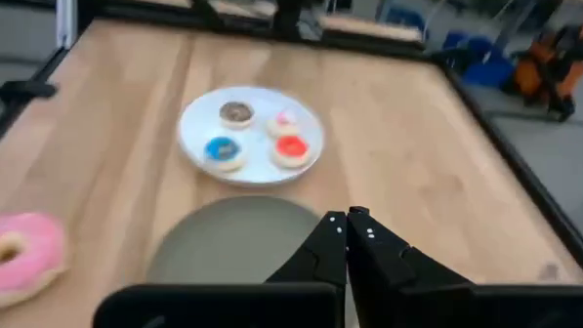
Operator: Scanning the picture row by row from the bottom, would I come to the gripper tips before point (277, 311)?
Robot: no
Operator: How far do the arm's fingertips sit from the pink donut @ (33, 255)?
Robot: 29.5 cm
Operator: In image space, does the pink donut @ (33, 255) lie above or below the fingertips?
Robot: below
